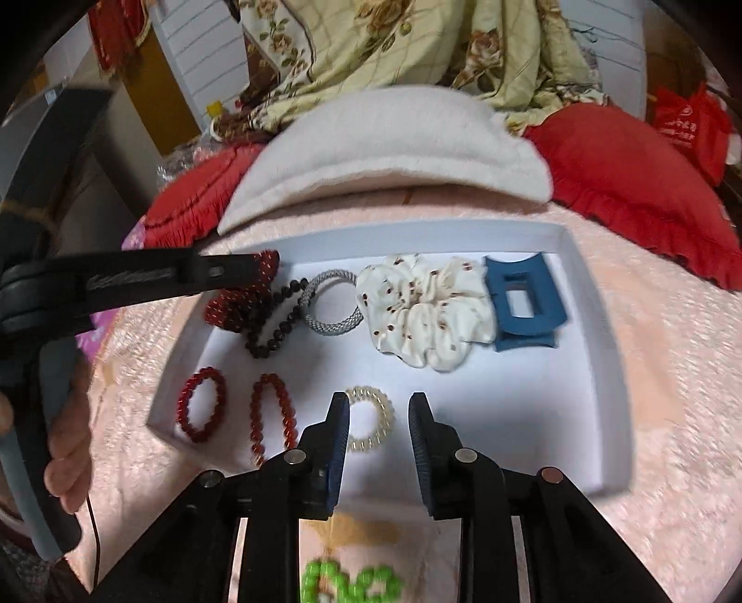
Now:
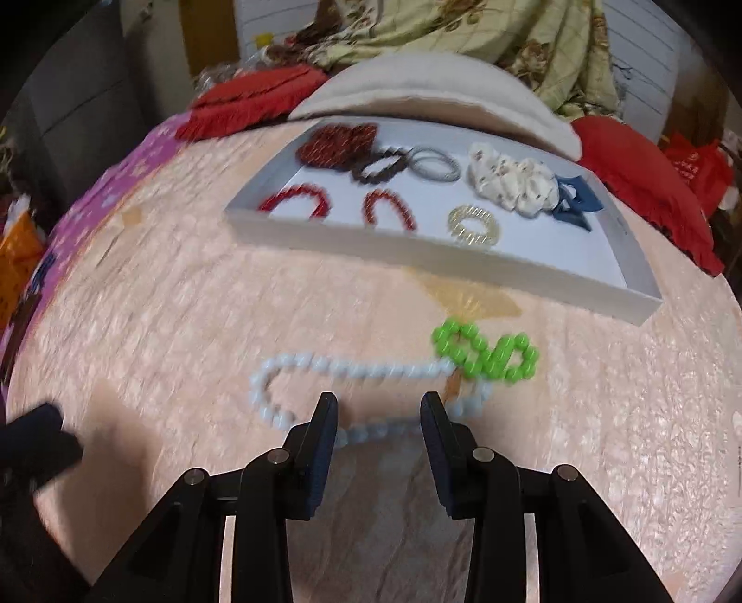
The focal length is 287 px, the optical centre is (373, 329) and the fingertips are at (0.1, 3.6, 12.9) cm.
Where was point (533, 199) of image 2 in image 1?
[447, 351]
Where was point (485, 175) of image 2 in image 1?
[378, 326]
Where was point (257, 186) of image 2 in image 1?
[174, 367]
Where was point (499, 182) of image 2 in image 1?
[400, 330]
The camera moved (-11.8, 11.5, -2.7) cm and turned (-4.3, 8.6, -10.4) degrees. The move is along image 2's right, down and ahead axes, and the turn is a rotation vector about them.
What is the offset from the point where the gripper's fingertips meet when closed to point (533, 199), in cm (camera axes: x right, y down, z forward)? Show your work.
Match in image 1: (447, 351)
Lens distortion: too large to triangulate
Depth by eye: about 19.4 cm
Right of the camera: about 13.3 cm
Down from the camera: about -10.9 cm
From the fingertips = (right, down, depth) - fingertips = (13.3, -10.9, 19.4) - (0.1, 3.6, 12.9) = (13.2, -14.5, 6.5) cm
Between the fingers? no
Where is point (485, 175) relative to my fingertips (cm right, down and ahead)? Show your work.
Match in image 1: (378, 326)
Lens distortion: too large to triangulate
Depth by eye: about 20.7 cm
Right of the camera: about 9.6 cm
Down from the camera: about -13.3 cm
From the fingertips = (right, down, depth) - fingertips = (9.6, -13.3, 20.7) - (0.1, 3.6, 12.9) = (9.5, -16.9, 7.8) cm
Between the fingers? no
